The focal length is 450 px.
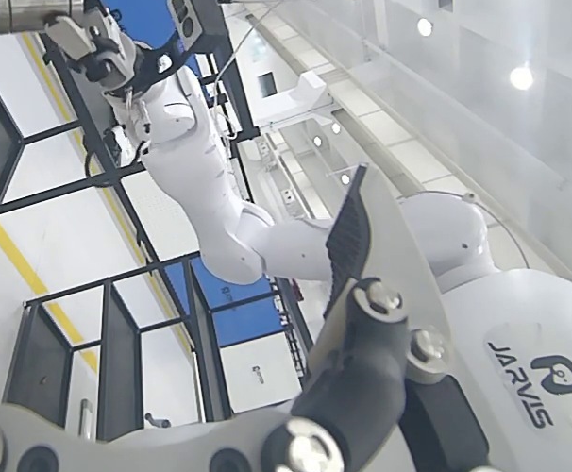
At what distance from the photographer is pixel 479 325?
1.558ft

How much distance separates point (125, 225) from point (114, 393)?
2.362 m

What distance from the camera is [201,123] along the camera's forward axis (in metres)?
0.574

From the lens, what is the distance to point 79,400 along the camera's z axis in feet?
6.550

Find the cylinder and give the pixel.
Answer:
(36, 0)

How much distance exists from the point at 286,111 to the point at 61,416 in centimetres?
503.6

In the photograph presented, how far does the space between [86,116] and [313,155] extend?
224.67 inches

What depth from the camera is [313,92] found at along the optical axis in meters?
6.190

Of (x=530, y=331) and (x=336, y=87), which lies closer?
(x=530, y=331)

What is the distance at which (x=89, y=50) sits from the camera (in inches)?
13.58

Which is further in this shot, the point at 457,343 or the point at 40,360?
the point at 40,360

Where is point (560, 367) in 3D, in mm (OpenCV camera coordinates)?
(203, 97, 430)

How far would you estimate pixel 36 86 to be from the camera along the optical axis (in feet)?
8.329

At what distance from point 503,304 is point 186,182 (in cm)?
35.6

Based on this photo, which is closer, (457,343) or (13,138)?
(457,343)

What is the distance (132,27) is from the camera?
2.730m

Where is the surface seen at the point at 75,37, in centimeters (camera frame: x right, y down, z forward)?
(-16.7, -16.3, 32.9)

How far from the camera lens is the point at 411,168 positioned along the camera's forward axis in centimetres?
615.1
